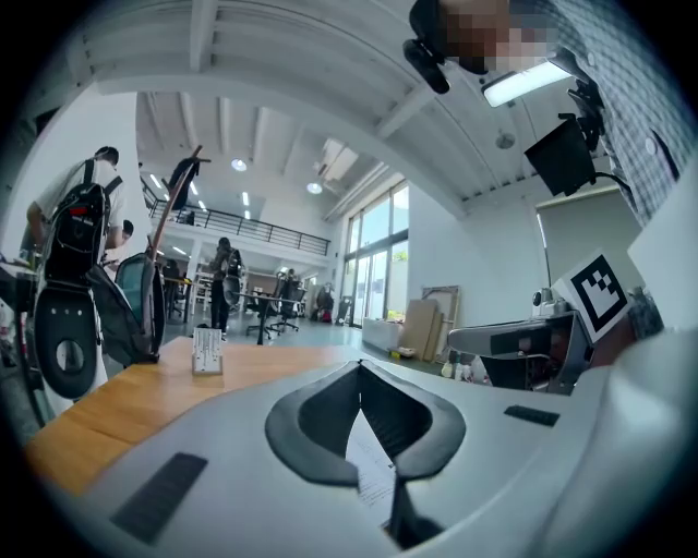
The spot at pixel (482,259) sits 213.5 cm from the camera.
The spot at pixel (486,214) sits 213.0 cm from the camera.
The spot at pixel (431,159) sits 176.7 cm from the camera.
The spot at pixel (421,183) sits 192.6 cm from the camera.
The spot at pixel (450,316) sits 232.1 cm from the camera.
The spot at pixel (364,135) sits 135.3 cm from the camera.
